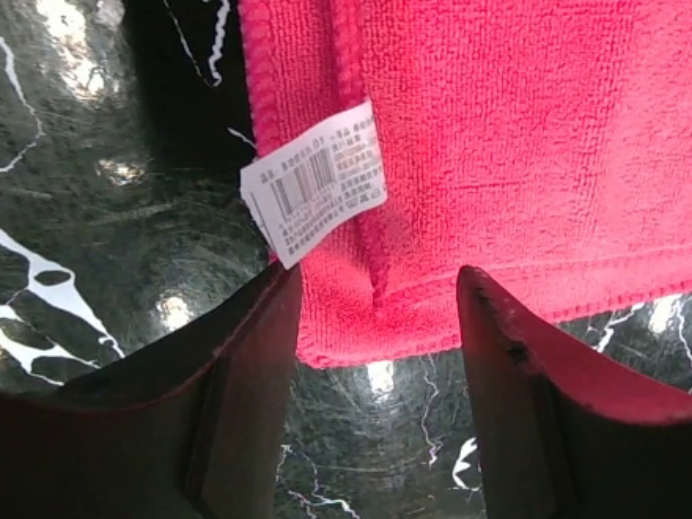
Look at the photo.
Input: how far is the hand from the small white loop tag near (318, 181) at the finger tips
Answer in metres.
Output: 0.036 m
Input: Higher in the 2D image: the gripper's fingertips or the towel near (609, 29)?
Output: the towel near (609, 29)
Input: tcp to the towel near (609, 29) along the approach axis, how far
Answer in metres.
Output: 0.037 m
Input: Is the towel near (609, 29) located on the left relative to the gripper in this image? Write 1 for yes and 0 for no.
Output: 0
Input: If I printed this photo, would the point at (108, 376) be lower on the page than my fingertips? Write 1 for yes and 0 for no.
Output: 1
